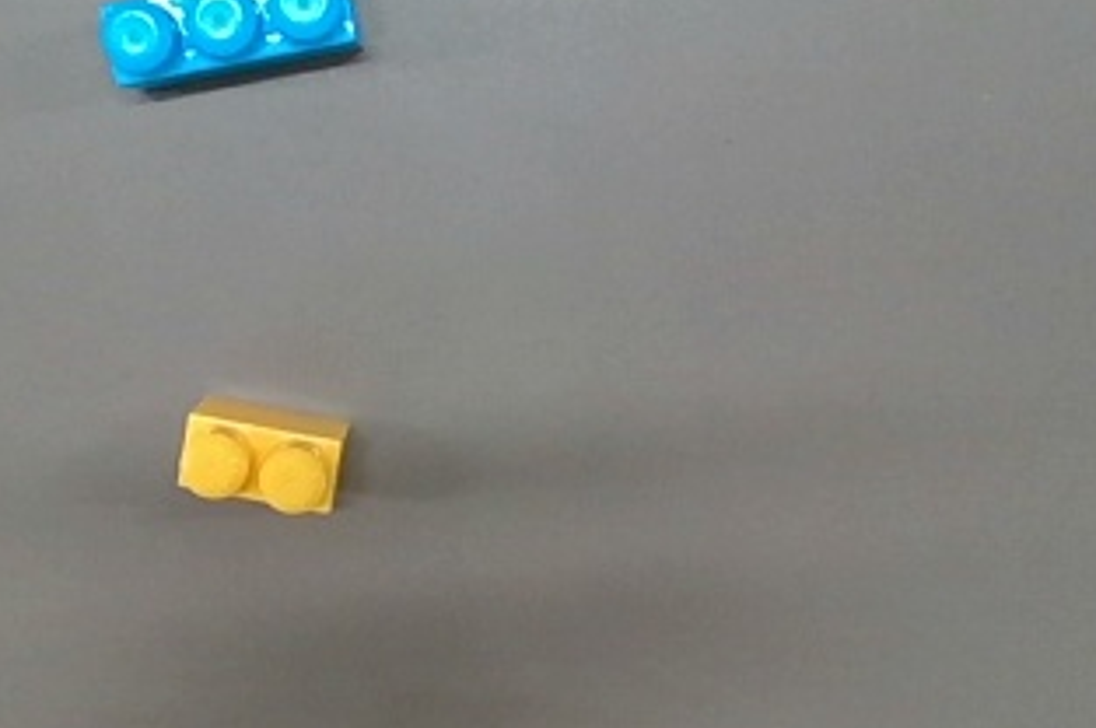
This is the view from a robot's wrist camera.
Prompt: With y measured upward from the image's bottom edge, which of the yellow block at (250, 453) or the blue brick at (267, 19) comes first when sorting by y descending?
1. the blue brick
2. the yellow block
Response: 1

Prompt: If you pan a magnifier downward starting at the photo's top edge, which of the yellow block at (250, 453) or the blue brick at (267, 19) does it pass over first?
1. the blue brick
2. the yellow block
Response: 1

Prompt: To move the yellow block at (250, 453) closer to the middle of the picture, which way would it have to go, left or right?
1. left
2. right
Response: 2

